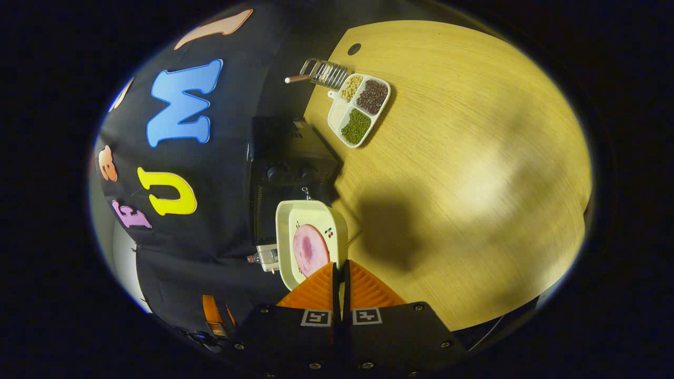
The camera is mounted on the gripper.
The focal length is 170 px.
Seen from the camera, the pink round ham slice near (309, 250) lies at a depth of 0.18 metres.
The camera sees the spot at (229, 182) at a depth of 0.61 metres.
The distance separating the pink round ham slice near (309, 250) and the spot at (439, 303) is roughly 0.22 metres.
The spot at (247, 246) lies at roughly 0.79 metres from the camera.
